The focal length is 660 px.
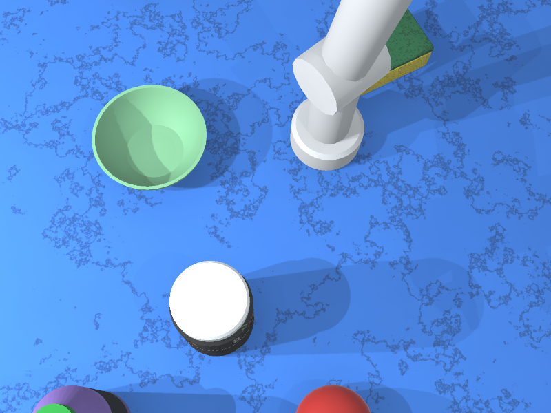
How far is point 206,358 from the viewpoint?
1.940 feet

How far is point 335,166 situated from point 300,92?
0.305ft

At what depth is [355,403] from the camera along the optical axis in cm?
53.1

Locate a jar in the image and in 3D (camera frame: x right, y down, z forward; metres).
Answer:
(212,308), at (-0.048, 0.077, 0.500)

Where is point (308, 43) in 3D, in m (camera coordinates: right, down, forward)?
(0.035, -0.172, 0.695)

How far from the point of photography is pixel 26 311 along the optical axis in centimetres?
60.1

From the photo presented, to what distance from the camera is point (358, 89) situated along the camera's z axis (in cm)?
51.3

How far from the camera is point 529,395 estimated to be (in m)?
0.588

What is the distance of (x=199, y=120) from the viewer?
62.6 centimetres

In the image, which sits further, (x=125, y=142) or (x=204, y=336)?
(x=125, y=142)

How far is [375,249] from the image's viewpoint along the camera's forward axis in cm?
62.7

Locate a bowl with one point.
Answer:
(149, 137)

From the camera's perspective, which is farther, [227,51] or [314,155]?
[227,51]

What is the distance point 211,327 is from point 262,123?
24.6 cm

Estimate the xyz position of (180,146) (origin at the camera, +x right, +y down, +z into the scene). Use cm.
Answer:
(-9.4, -5.9, 65.0)

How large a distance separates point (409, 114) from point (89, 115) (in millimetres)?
323

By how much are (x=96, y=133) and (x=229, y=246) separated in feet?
0.534

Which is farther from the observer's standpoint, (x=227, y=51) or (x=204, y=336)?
(x=227, y=51)

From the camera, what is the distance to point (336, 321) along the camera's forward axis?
1.983 ft
